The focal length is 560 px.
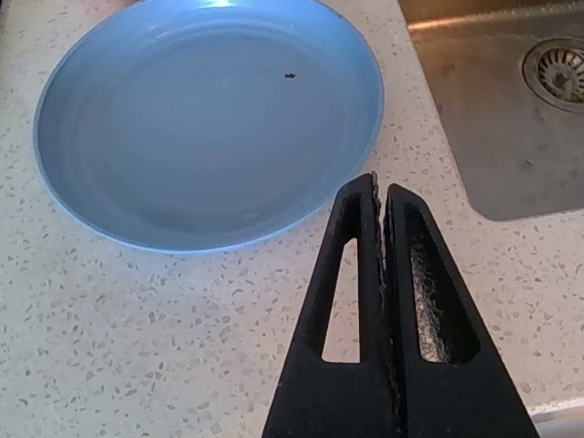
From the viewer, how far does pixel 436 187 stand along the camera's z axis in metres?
0.315

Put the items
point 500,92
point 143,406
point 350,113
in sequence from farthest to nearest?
1. point 500,92
2. point 350,113
3. point 143,406

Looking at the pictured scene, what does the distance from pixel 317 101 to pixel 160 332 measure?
6.54 inches

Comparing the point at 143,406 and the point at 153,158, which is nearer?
the point at 143,406

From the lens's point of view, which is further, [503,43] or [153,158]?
[503,43]

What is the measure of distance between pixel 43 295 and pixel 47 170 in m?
0.067

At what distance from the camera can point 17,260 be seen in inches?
12.30

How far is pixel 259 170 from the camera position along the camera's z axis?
328 mm

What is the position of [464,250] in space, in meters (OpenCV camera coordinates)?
(0.093, 0.017, 0.294)

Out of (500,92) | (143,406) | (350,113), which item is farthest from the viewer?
(500,92)

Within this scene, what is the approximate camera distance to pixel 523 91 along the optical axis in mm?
632

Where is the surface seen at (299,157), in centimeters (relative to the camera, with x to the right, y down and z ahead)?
(0.5, -3.6, 32.8)

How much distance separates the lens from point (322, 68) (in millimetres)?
353

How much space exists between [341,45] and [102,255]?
0.627 ft

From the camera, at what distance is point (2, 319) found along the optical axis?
0.295m

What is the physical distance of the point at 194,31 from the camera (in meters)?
0.375

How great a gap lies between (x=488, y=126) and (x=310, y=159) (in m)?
0.359

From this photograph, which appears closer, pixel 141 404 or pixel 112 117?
pixel 141 404

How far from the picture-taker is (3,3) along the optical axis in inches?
16.19

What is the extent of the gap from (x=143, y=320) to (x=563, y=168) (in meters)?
0.478

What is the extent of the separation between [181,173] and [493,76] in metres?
0.463

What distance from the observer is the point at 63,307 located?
0.972ft

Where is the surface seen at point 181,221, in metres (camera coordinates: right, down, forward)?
(-0.061, 0.001, 0.311)
